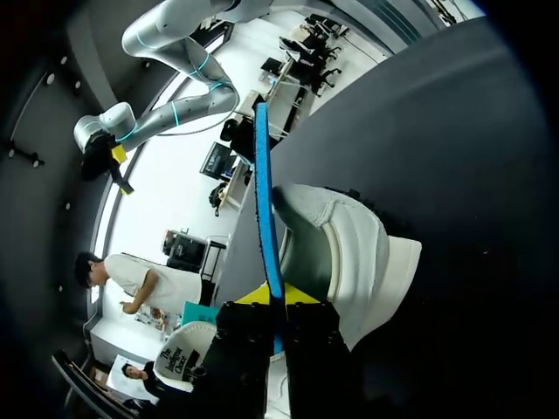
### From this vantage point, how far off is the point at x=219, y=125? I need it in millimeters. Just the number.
2970

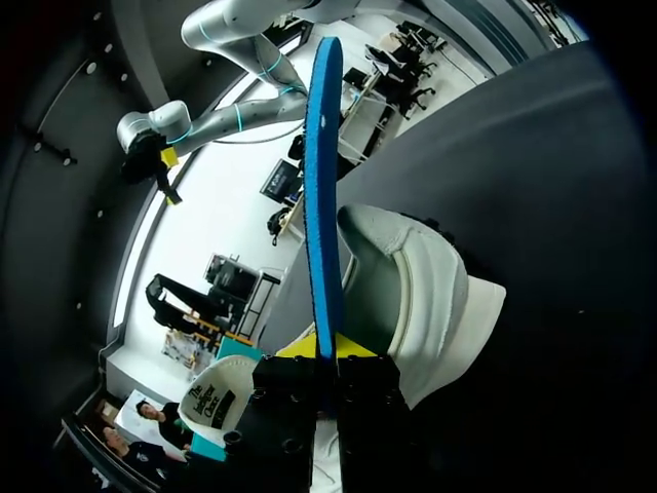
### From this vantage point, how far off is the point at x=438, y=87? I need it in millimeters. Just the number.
2051

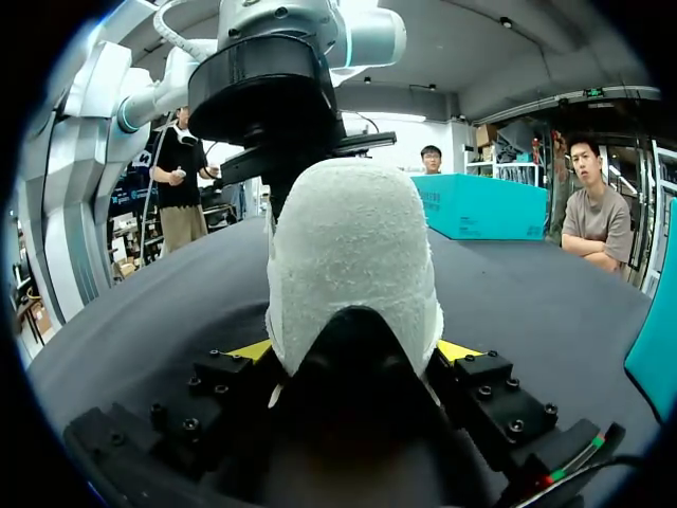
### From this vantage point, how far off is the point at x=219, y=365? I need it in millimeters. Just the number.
64

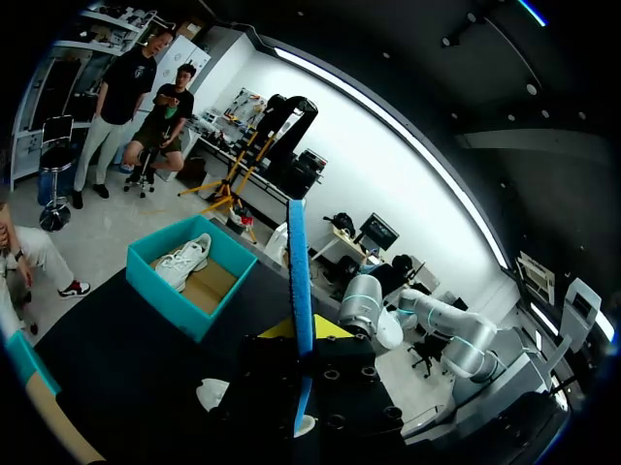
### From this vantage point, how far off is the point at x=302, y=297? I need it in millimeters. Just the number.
80

